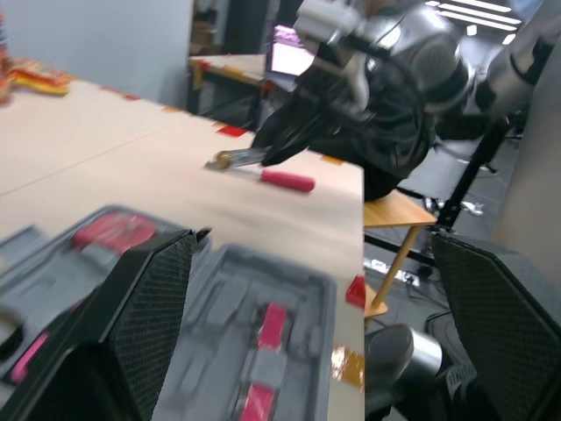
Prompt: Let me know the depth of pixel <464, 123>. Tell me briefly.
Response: The camera depth at pixel <464, 123> is 17.0 inches.

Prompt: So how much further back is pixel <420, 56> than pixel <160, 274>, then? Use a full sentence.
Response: With pixel <160, 274> set to zero depth, pixel <420, 56> sits at 11.3 inches.

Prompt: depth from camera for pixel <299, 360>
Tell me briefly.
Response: Looking through the camera, pixel <299, 360> is about 10.2 inches away.

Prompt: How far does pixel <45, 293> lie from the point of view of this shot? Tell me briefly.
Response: Pixel <45, 293> lies at roughly 10.0 inches from the camera.

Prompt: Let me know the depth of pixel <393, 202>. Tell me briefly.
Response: Pixel <393, 202> is at a depth of 45.8 inches.

